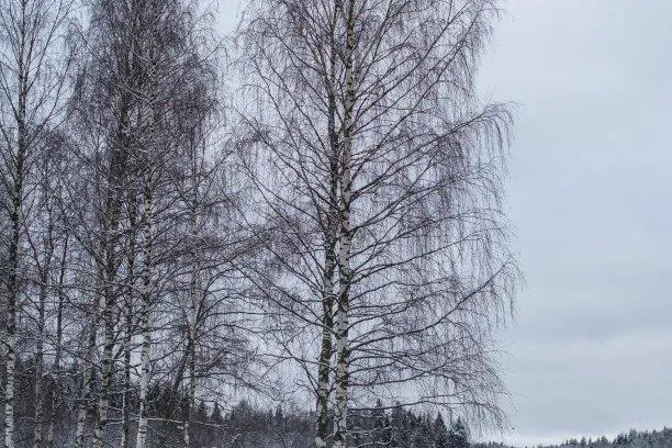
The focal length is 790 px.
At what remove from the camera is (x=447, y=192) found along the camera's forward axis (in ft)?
39.2

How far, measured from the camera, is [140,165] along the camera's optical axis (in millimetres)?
15735

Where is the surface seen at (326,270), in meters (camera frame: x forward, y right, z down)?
(12.14, -0.14, 0.70)

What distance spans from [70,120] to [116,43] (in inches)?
80.2

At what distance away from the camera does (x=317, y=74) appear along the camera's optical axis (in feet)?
41.8

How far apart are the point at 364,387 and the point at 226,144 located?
14.9ft

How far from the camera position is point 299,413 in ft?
45.2

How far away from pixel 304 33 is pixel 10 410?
10798 mm

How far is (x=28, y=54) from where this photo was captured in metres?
18.3

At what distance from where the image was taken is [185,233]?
51.6 feet

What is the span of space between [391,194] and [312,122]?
68.6 inches

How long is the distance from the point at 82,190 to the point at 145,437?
5138mm

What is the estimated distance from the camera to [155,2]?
16.9m

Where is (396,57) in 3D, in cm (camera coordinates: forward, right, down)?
(1263, 99, -270)

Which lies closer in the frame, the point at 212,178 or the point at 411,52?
the point at 411,52

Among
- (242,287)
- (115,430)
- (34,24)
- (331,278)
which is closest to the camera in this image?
(331,278)

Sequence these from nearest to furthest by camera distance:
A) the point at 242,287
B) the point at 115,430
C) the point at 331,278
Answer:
the point at 331,278
the point at 242,287
the point at 115,430

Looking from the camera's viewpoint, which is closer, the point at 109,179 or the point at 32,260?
the point at 109,179

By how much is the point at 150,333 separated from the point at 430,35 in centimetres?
830

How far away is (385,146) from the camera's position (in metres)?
12.3

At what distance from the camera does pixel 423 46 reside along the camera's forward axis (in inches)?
492

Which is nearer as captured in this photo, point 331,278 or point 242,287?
point 331,278

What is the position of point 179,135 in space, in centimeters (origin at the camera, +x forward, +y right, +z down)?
(1613, -318, -182)
